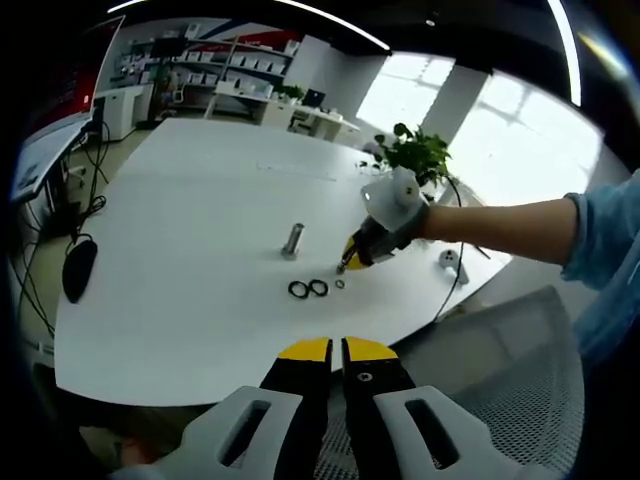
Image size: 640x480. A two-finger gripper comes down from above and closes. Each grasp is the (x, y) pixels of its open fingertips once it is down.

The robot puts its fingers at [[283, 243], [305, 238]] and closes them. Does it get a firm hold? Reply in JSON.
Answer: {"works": true}

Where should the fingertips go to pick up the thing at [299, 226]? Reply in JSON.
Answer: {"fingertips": [[283, 236], [304, 244]]}

